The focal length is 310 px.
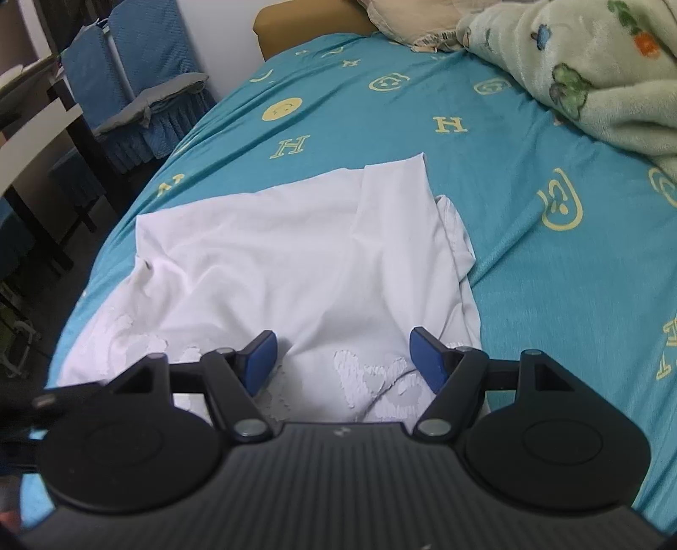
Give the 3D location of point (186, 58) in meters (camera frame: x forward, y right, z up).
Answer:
(0.960, -0.638, 0.835)

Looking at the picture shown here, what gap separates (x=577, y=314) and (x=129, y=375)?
24.6cm

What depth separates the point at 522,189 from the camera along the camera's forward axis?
0.261m

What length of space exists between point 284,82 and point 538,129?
0.471 m

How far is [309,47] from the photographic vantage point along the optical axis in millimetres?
754

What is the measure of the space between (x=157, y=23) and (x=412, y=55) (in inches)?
41.80

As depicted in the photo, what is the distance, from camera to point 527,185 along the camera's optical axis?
26.4 cm

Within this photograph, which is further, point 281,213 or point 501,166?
point 501,166

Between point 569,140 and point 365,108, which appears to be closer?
point 569,140

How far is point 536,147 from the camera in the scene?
311 mm

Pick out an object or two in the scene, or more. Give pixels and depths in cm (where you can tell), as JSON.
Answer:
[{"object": "white shirt", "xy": [296, 271]}, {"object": "smooth teal bedsheet", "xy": [529, 262], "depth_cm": 20.8}, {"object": "fleecy green blanket", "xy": [593, 76]}]

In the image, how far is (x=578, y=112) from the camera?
278 millimetres

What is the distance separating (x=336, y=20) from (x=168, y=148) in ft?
2.254

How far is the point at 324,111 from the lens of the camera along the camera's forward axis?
0.428 metres

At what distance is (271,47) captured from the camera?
865mm

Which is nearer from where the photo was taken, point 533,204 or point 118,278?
point 533,204

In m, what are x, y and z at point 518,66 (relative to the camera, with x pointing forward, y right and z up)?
(0.362, 0.271, 0.306)

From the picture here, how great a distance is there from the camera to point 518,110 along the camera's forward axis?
1.239 feet
